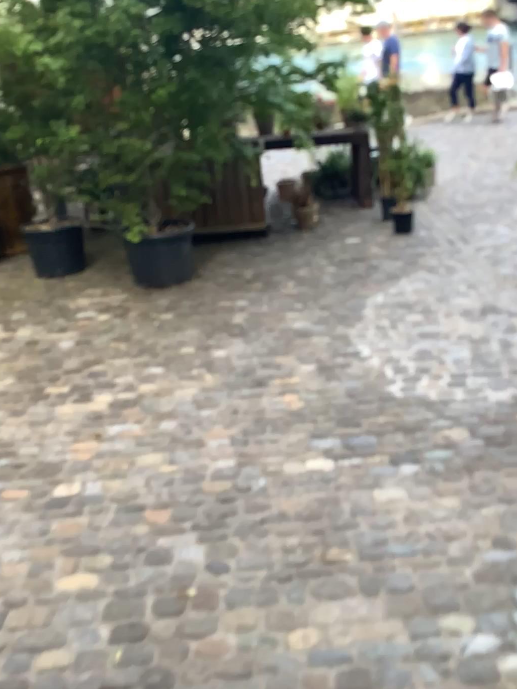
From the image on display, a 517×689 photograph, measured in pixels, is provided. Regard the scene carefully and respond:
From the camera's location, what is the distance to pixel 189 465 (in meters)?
3.11

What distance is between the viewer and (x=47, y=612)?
7.82 feet

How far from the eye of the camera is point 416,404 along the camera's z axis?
3.43 m

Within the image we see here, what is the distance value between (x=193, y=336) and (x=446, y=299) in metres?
1.50

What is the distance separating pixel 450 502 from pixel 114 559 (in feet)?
3.65

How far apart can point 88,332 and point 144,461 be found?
169cm

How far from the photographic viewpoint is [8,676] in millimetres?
2164

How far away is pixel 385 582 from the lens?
236cm

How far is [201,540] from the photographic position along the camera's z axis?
8.67ft

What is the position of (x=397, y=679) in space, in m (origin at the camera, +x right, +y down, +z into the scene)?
(0.34, 0.82, 2.01)

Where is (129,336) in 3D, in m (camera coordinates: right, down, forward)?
(-0.73, -0.04, 4.57)

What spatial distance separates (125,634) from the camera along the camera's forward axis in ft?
7.44

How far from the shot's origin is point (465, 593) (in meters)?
2.28

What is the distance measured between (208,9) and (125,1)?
54 centimetres

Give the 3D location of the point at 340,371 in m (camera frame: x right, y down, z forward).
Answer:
(0.40, 0.13, 3.85)

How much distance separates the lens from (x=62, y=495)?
2978 mm
